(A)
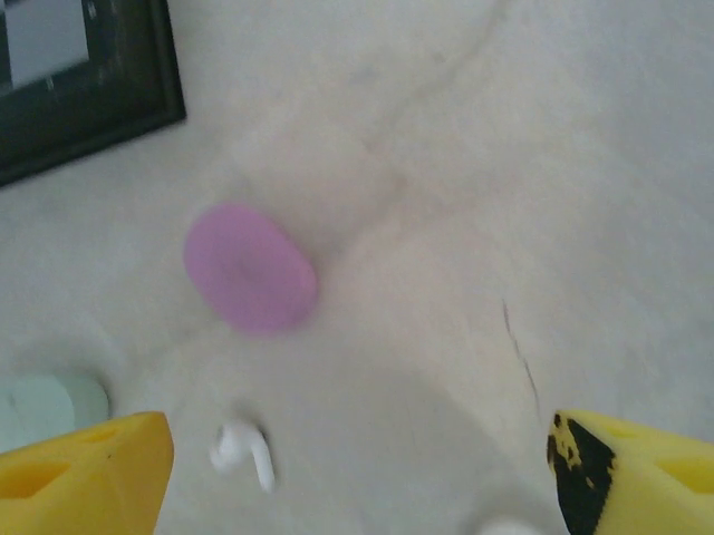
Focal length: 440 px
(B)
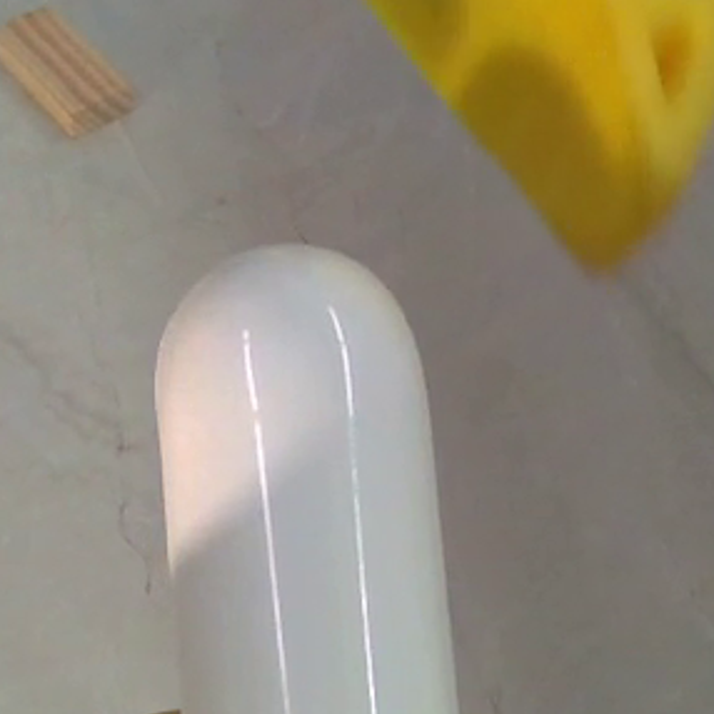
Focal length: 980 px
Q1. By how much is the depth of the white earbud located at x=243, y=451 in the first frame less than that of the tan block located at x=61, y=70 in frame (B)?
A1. 219 mm

